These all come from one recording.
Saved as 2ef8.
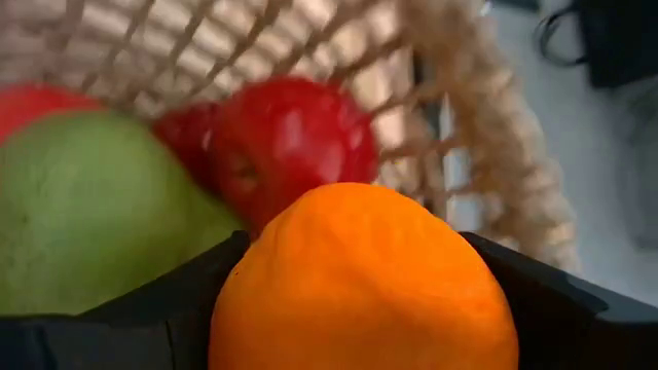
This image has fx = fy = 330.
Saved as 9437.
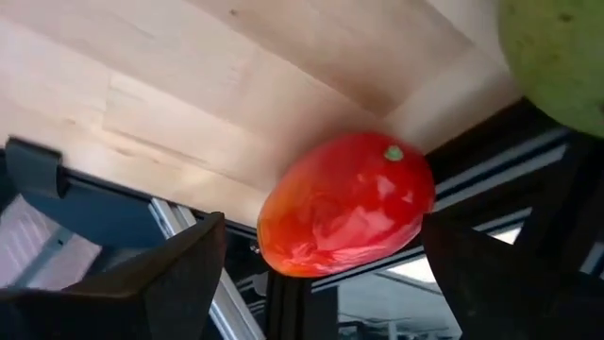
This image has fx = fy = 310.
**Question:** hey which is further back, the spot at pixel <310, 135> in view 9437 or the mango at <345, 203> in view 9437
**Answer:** The spot at pixel <310, 135> in view 9437

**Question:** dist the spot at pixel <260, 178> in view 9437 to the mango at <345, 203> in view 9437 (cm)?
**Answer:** 7.8 cm

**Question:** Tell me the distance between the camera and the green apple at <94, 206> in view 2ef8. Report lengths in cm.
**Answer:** 12.2 cm

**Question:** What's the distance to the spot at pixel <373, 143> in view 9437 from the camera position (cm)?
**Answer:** 12.8 cm

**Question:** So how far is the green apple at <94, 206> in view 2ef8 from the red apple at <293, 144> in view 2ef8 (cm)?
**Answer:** 7.7 cm

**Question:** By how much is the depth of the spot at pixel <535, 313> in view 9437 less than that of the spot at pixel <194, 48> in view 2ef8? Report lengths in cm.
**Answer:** 12.7 cm

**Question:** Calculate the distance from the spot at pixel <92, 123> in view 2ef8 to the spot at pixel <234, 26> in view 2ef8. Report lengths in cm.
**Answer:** 8.4 cm

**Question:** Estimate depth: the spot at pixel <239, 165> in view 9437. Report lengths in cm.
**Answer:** 17.8 cm

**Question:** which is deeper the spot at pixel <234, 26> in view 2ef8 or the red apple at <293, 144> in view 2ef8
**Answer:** The spot at pixel <234, 26> in view 2ef8

